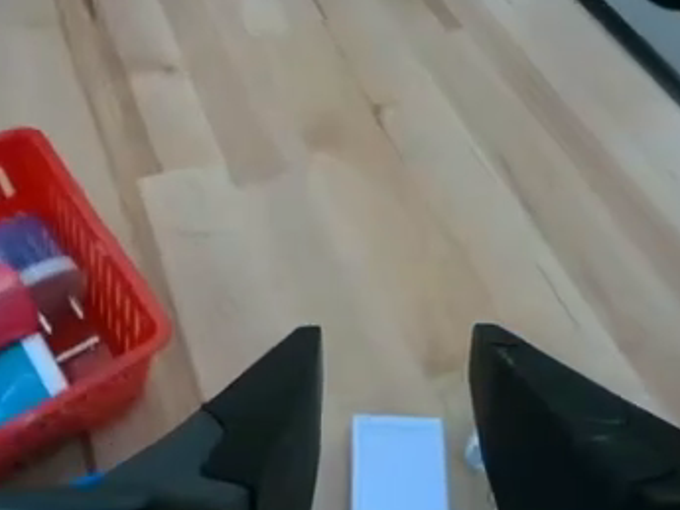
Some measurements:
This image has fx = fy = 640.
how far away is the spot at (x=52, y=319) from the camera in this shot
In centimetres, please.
24.9 cm.
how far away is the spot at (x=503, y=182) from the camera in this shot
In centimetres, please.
33.3 cm.
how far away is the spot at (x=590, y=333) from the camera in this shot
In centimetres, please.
28.8 cm.
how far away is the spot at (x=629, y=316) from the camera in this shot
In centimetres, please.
29.5 cm.
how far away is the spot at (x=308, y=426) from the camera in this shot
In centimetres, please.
8.5 cm.
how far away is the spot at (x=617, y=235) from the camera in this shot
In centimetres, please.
32.1 cm.
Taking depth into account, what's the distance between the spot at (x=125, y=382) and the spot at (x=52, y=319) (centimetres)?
5.4 cm.
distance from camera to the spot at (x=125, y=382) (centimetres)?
21.7 cm.
